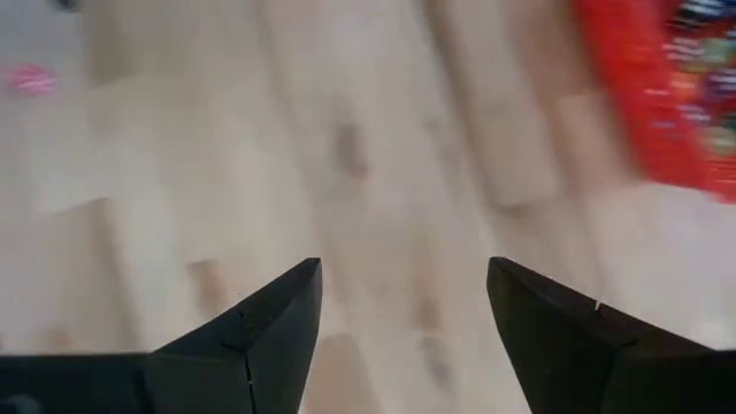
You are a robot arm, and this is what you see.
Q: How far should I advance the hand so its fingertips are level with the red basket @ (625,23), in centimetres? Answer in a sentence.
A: The approach depth from the fingertips to the red basket @ (625,23) is about 10.8 centimetres.
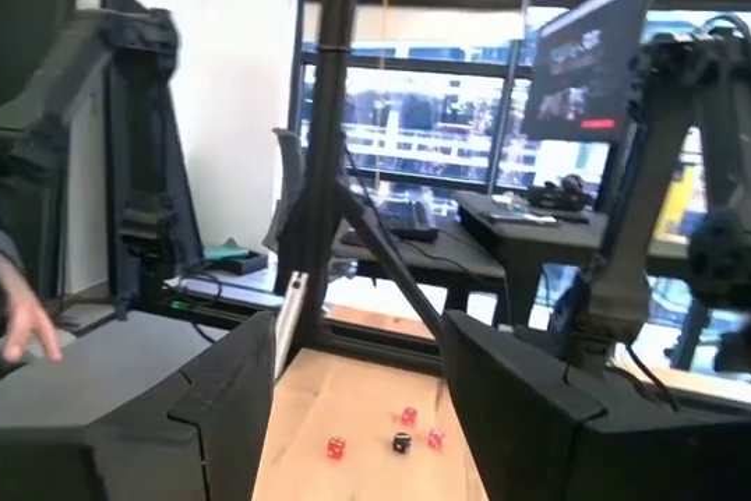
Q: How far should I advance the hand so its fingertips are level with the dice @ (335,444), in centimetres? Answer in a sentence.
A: The approach depth from the fingertips to the dice @ (335,444) is about 23.5 centimetres.
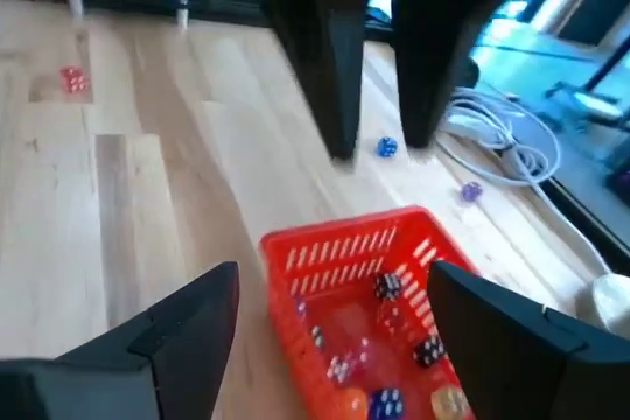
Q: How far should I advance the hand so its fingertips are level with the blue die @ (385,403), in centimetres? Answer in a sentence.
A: The approach depth from the fingertips to the blue die @ (385,403) is about 4.8 centimetres.
